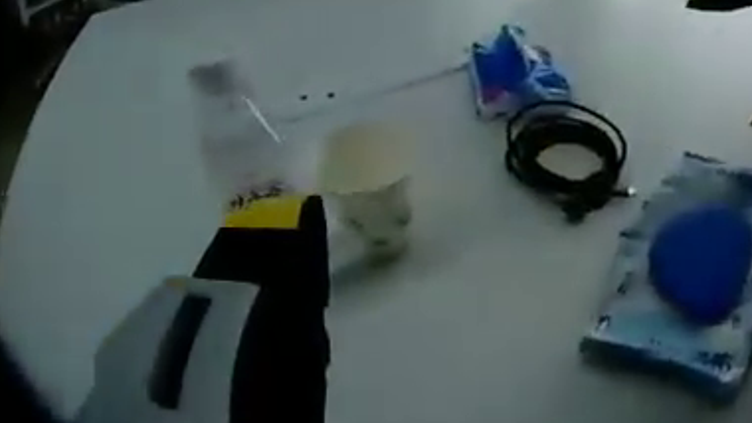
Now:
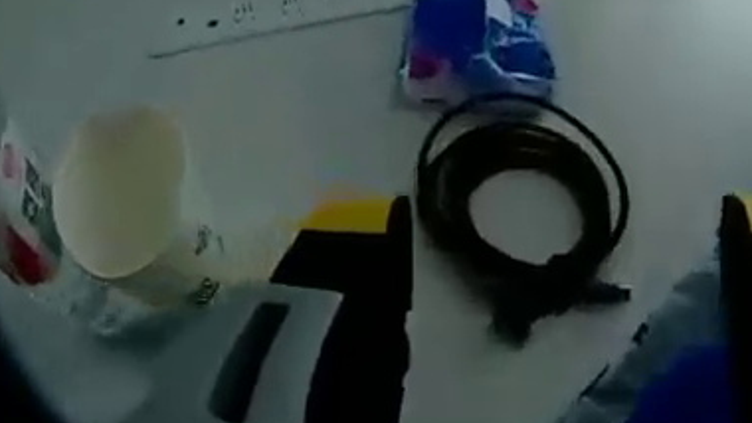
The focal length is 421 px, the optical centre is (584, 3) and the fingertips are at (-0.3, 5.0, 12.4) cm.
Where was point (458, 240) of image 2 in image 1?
[534, 177]
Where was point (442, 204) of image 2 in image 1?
[523, 160]
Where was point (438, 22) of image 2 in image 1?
[492, 70]
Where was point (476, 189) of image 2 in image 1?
[540, 153]
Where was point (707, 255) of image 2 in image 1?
[677, 167]
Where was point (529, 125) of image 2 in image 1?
[563, 117]
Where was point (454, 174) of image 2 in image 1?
[527, 145]
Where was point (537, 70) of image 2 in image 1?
[560, 86]
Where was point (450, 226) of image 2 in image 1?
[530, 169]
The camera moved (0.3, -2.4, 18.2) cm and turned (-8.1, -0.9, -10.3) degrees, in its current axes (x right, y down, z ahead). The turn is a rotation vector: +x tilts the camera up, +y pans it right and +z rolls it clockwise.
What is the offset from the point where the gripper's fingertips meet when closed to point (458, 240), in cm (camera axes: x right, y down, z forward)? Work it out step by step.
Same point in image 1: (534, 177)
Lens distortion: too large to triangulate
Depth ~ 17.1 cm
Right of the camera ~ -6.0 cm
Down from the camera ~ 11.3 cm
Offset = (right, down, depth) - fingertips = (-6.0, 11.3, 17.1) - (-0.3, 5.0, 12.4) = (-5.7, 6.3, 4.7) cm
Would the fingertips close on that exact spot? no
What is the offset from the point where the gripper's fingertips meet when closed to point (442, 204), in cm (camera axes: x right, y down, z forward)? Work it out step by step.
Same point in image 1: (523, 160)
Lens distortion: too large to triangulate
Depth ~ 18.5 cm
Right of the camera ~ -7.1 cm
Down from the camera ~ 10.1 cm
Offset = (right, down, depth) - fingertips = (-7.1, 10.1, 18.5) - (-0.3, 5.0, 12.4) = (-6.8, 5.1, 6.1) cm
Would the fingertips close on that exact spot? no
